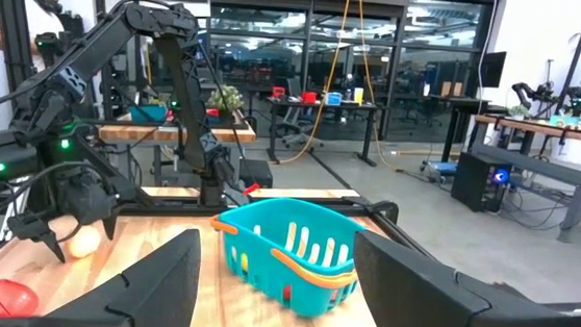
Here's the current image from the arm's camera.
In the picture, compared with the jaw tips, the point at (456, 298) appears lower.
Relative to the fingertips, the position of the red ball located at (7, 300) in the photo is lower.
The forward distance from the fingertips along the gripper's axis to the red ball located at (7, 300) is 22 cm.
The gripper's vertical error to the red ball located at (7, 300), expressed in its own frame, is 20 cm down.
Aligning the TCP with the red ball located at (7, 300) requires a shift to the left.
